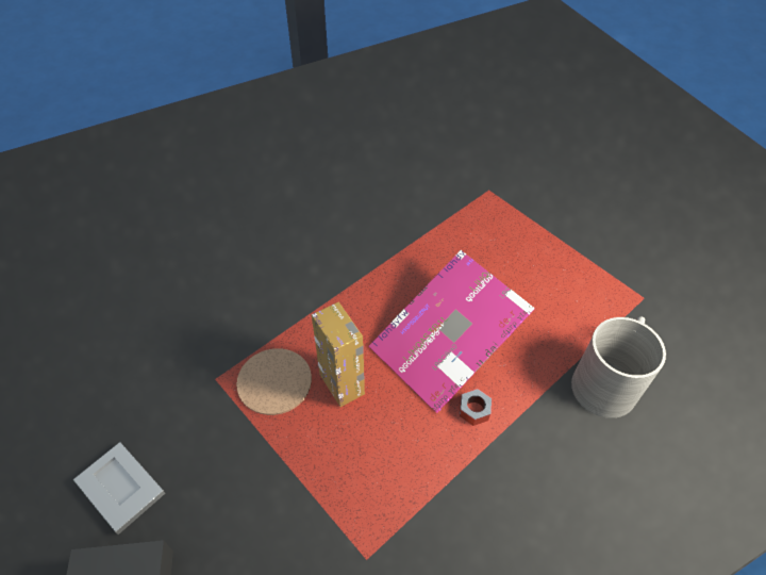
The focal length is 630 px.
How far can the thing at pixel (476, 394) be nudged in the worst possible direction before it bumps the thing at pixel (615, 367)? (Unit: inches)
4.6 inches.

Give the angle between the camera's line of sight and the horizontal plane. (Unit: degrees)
52 deg.

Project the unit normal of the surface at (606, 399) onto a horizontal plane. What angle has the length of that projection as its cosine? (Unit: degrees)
0 deg.

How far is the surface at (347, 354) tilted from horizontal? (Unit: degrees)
90 deg.

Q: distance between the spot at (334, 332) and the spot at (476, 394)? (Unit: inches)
8.6 inches.

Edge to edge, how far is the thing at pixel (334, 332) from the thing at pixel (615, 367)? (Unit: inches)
11.2 inches.

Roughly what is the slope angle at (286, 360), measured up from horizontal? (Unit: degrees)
0 deg.

